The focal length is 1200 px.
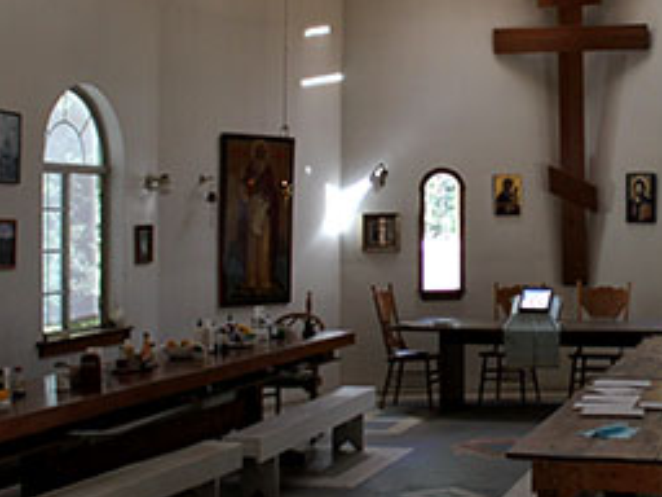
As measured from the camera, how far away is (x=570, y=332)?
1165cm

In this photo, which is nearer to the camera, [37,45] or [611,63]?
[37,45]

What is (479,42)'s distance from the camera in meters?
13.6

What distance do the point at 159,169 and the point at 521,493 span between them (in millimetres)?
5854

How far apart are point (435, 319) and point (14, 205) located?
4.96 metres

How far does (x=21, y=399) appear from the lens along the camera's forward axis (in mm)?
6818

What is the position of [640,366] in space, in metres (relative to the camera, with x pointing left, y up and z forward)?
(-2.17, -0.84, 8.30)

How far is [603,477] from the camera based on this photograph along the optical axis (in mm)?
5315

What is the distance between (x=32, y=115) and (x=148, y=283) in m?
2.23

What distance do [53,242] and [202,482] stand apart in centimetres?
330

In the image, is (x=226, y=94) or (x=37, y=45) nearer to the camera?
(x=37, y=45)

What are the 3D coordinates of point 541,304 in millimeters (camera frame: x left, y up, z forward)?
(-2079, -553, 11740)

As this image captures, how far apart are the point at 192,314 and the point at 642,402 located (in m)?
5.84

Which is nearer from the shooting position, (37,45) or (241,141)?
(37,45)

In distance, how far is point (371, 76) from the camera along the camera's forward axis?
13895mm

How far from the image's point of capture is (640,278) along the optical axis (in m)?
13.1

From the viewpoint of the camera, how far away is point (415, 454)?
10014mm

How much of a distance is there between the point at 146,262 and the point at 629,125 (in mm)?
5541

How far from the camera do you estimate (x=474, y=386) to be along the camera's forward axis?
1373 centimetres

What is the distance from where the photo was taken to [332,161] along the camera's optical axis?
13754 mm

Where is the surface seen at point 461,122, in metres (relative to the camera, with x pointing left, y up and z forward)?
(-1.50, 1.44, 13.70)
